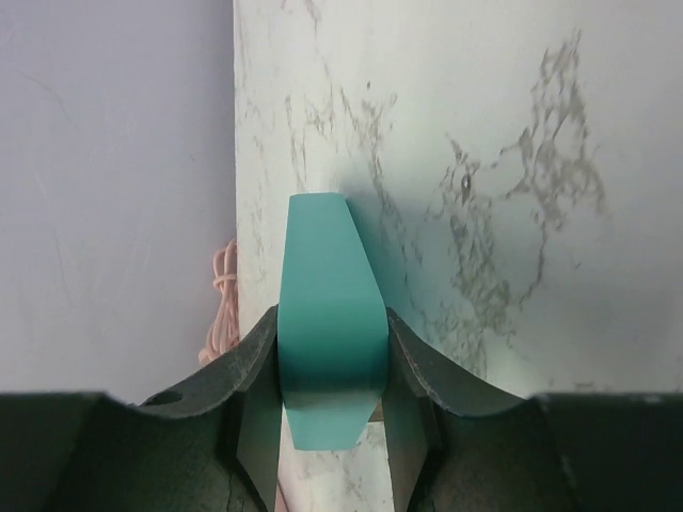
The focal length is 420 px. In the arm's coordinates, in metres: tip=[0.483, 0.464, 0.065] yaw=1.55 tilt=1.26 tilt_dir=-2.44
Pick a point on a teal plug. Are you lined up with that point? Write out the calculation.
Teal plug: pixel (326, 288)
Going straight down, the gripper lands at: (443, 303)
Offset right in the image ~ 0.018 m (measured parallel to the ground, though from here the point appears left of the landing spot)
Offset up in the image ~ 0.013 m
Image right, in the arm's axes = (cos(yaw), sin(yaw)) = (cos(1.55), sin(1.55)) = (0.021, 1.000)
Image up, in the arm's axes = (-sin(yaw), cos(yaw)) = (-1.000, 0.021)
Move = offset right * image right + offset up * image up = 0.018 * (0.021, 1.000) + 0.013 * (-1.000, 0.021) = (-0.013, 0.018) m
Goal = tip + move = (0.483, 0.464) + (-0.013, 0.018) = (0.470, 0.482) m
Length of the move = sqrt((-0.013)**2 + 0.018**2) = 0.022 m
Lined up (within 0.02 m)? 0.022 >= 0.02, so no
